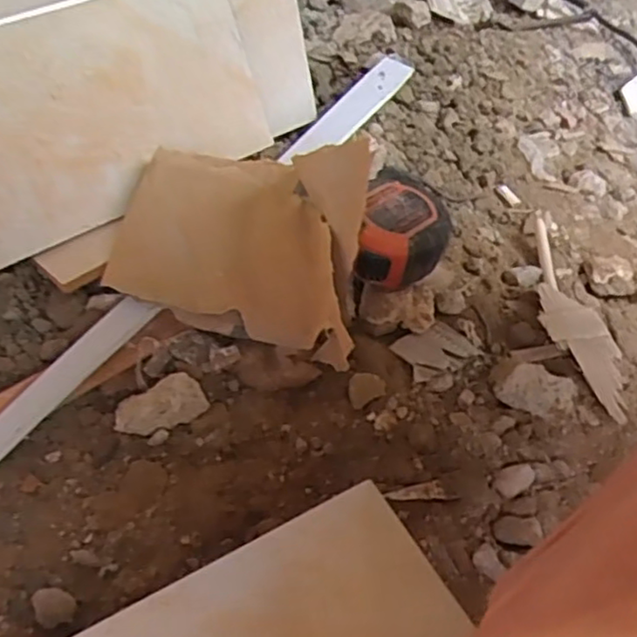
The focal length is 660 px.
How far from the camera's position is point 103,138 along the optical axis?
0.480m

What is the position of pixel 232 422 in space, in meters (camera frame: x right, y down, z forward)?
(-0.055, 0.066, 0.418)

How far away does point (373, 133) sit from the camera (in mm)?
617

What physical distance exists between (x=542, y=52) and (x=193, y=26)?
0.458 metres

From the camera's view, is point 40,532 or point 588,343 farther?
point 588,343

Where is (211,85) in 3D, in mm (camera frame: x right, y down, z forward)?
(-86, -186, 528)

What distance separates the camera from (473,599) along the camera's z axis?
0.359 metres

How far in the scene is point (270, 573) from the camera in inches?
10.83

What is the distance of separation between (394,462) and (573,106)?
0.495 metres

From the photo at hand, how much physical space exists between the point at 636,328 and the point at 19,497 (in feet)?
1.435

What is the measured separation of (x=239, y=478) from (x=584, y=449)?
0.719 ft

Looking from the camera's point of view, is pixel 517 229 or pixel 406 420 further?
pixel 517 229

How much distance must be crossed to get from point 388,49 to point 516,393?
470mm

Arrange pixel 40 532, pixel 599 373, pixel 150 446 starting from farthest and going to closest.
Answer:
pixel 599 373 > pixel 150 446 > pixel 40 532

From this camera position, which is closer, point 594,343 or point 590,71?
point 594,343

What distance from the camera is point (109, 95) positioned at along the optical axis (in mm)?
479

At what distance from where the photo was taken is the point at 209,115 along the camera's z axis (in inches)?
20.92

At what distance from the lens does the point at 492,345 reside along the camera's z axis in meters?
0.476

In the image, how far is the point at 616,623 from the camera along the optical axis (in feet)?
0.530

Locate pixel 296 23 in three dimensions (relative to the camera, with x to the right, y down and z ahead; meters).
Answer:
(-0.020, -0.259, 0.578)

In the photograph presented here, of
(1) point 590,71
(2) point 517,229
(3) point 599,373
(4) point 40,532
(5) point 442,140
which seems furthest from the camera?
(1) point 590,71

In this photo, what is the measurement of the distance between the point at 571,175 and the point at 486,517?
362mm

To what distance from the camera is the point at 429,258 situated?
0.453 meters
